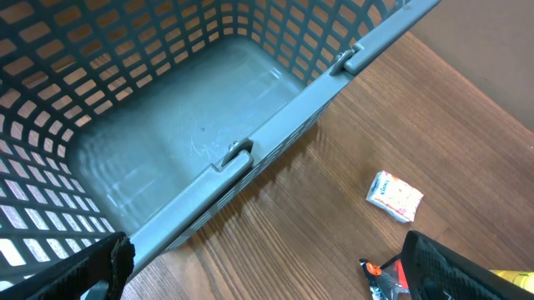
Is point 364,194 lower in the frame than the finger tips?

No.

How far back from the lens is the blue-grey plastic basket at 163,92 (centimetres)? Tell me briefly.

Approximately 44.1 cm.

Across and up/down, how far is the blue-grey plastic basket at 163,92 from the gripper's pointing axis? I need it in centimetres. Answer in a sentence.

The alignment correction needed for the blue-grey plastic basket at 163,92 in gripper coordinates is 17.0 cm to the left and 3.5 cm down.

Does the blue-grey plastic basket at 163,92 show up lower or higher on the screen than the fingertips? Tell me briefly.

The blue-grey plastic basket at 163,92 is higher in the image.

